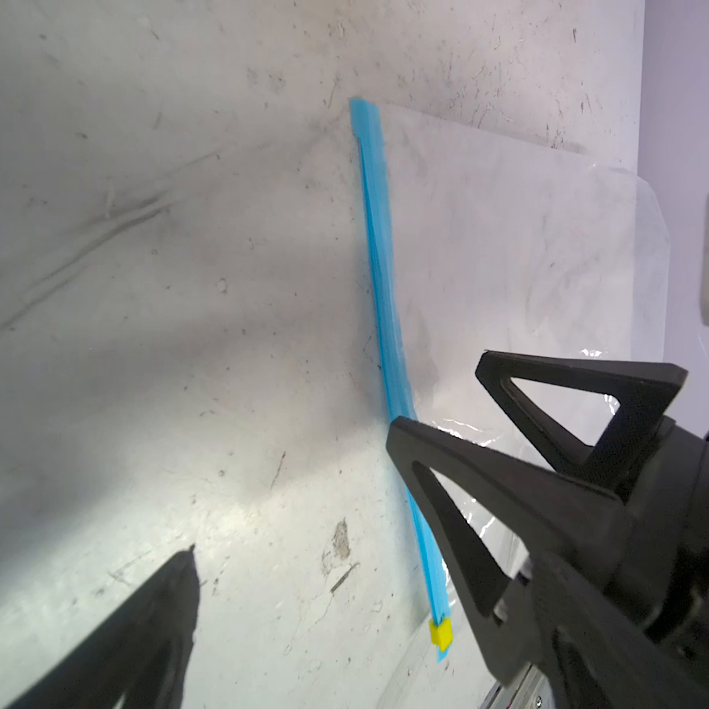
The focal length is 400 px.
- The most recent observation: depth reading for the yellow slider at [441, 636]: 24 cm
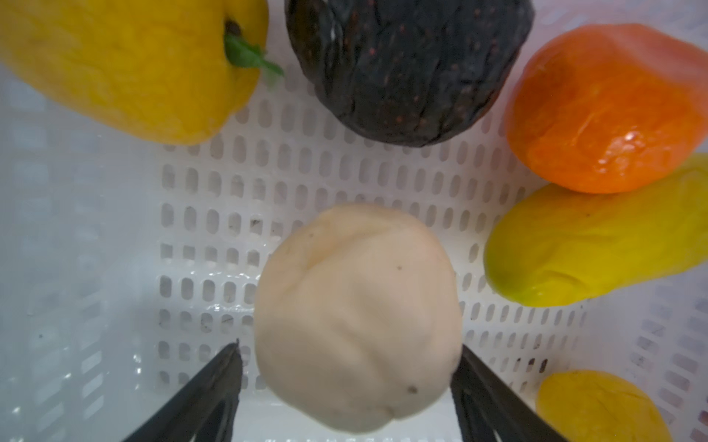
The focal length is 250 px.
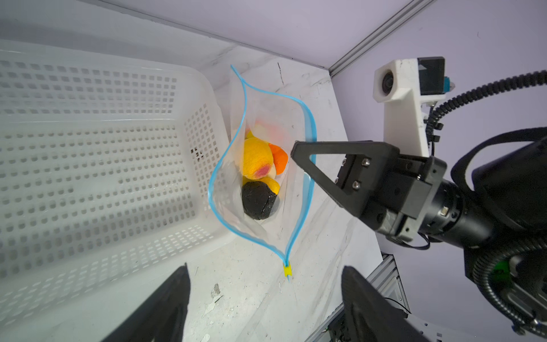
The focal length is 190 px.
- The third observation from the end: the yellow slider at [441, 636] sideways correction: Right by 4 cm
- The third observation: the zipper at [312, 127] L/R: Right
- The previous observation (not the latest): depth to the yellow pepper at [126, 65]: 5 cm
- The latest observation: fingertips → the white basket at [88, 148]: 35 cm
